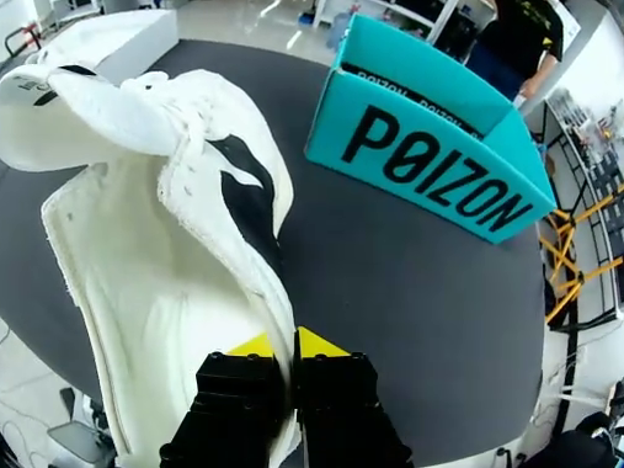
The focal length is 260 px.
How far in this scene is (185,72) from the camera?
40.3 centimetres

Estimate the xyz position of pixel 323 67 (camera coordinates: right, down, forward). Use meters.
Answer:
(0.032, -0.373, 0.499)

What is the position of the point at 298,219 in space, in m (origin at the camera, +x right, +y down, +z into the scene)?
(-0.017, -0.018, 0.334)

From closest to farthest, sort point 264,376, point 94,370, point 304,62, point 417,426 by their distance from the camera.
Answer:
point 264,376
point 94,370
point 417,426
point 304,62

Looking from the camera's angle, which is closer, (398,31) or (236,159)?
(236,159)

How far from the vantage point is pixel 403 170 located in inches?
13.38

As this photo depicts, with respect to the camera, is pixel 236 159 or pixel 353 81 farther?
pixel 353 81

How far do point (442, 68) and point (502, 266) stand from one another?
16.14 inches

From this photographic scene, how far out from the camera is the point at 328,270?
1.043 ft

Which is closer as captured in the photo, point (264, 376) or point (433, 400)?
point (264, 376)

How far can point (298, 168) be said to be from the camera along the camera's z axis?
36.6cm

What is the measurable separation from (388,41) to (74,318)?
2.251 feet

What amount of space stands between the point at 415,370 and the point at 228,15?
10.647 feet

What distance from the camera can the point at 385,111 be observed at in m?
0.27

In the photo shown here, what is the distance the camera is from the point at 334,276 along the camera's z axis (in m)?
0.32

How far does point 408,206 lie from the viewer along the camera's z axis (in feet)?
1.28

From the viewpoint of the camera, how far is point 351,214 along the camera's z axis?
35.7cm

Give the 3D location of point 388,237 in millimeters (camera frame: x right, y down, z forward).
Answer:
(108, 4, 359)

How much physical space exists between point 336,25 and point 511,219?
7.330 feet

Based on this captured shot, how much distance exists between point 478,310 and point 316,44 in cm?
249.8

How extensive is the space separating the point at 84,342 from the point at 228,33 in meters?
2.60

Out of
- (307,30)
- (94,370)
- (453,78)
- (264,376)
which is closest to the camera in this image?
(264,376)

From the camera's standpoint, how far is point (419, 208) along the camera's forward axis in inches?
15.59
